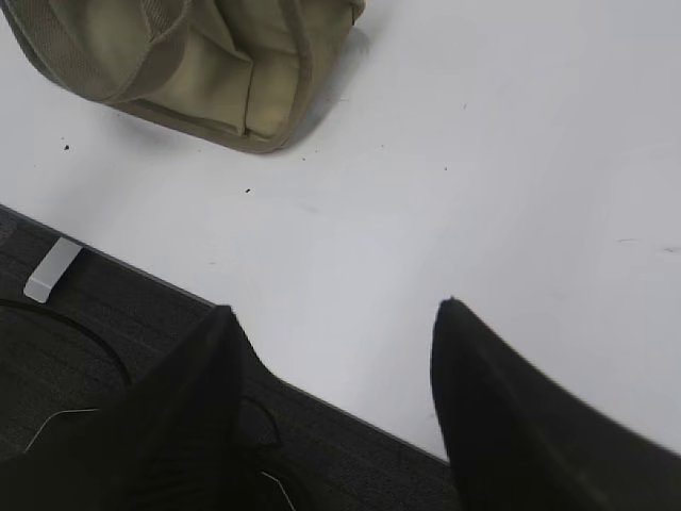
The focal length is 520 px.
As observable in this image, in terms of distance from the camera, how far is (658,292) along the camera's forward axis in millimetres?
348

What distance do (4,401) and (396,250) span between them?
119.1 cm

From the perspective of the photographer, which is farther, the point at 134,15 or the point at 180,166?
the point at 180,166

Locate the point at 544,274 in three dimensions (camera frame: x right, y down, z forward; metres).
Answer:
(0.137, 0.026, 0.356)

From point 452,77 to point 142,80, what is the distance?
0.243 m

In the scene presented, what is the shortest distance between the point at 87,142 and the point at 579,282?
0.383 metres

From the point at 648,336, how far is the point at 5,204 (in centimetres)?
46.2

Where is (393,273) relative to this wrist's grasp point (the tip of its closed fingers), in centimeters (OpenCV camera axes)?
(3.6, 0.0, 24.0)

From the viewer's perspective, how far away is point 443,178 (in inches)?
15.43

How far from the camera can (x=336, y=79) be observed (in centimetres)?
43.9

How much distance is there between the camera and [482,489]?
0.088m

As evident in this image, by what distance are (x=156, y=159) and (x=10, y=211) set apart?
11.6 centimetres

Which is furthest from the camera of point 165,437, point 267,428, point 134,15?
point 267,428

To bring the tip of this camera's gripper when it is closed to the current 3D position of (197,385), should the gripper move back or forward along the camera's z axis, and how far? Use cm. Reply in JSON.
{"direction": "back", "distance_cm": 3.3}

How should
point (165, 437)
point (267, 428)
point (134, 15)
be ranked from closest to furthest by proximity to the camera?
point (165, 437), point (134, 15), point (267, 428)

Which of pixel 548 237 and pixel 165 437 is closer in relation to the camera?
pixel 165 437

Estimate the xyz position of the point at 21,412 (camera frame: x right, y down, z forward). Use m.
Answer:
(-0.712, 0.391, 1.166)

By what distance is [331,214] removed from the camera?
1.255ft

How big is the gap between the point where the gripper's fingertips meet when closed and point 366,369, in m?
0.221

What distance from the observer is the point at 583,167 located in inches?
15.40

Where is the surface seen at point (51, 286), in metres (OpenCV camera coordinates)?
(-0.676, 0.118, 1.222)

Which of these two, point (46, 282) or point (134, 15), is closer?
point (134, 15)

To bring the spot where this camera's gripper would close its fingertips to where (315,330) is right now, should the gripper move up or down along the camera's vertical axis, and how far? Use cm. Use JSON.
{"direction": "down", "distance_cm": 3.7}

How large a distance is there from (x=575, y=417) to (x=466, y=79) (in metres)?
0.396

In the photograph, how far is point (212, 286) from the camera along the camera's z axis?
1.188 ft

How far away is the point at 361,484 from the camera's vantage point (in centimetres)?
102.8

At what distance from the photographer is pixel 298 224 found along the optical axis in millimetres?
381
